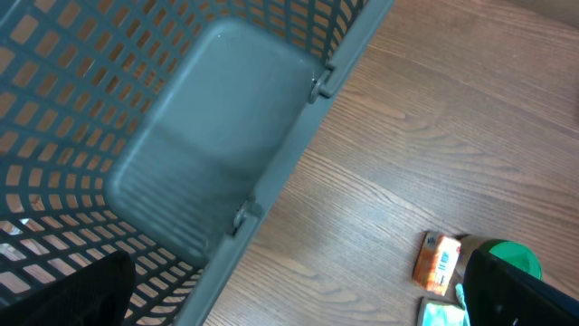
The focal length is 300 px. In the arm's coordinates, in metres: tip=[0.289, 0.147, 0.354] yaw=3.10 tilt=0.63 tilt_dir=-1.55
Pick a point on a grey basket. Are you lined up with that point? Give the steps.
Grey basket: pixel (164, 107)
Spot straight below the gripper: (300, 226)
Offset right in the picture ≈ -0.216 m
Offset up in the picture ≈ 0.183 m
Picture right, in the arm's axes = (cos(yaw), sin(yaw)) = (cos(3.10), sin(3.10)) = (-0.999, 0.042)
Picture up, in the arm's axes = (-sin(yaw), cos(yaw)) = (-0.042, -0.999)
Move = offset right × picture right + offset up × picture up = -0.216 × (-0.999, 0.042) + 0.183 × (-0.042, -0.999) = (0.208, -0.192) m
Target = tip + move = (0.289, 0.147) + (0.208, -0.192) = (0.497, -0.045) m
Distance to move = √(0.208² + (-0.192)²) = 0.283 m
Lined up (within 0.02 m)? 0.283 ≥ 0.02, so no
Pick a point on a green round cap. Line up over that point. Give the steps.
Green round cap: pixel (511, 252)
Spot straight below the gripper: (300, 226)
Offset right in the picture ≈ 0.254 m
Offset up in the picture ≈ -0.025 m
Picture right, in the arm's axes = (cos(yaw), sin(yaw)) = (cos(3.10), sin(3.10)) = (-0.999, 0.042)
Picture up, in the arm's axes = (-sin(yaw), cos(yaw)) = (-0.042, -0.999)
Move = offset right × picture right + offset up × picture up = 0.254 × (-0.999, 0.042) + (-0.025) × (-0.042, -0.999) = (-0.253, 0.036) m
Target = tip + move = (0.289, 0.147) + (-0.253, 0.036) = (0.036, 0.183) m
Distance to move = √((-0.253)² + 0.036²) = 0.256 m
Already lined up (within 0.02 m)? 0.256 ≥ 0.02, so no
